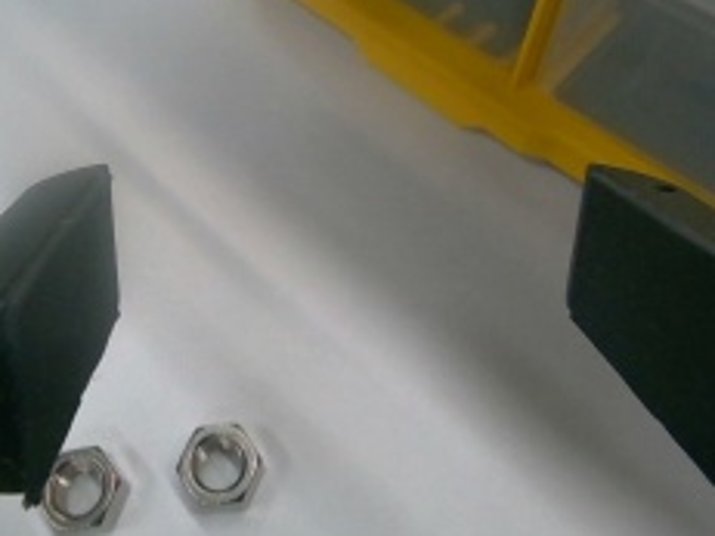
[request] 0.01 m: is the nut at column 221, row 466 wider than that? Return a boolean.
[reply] True
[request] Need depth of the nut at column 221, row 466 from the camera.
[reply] 0.191 m.
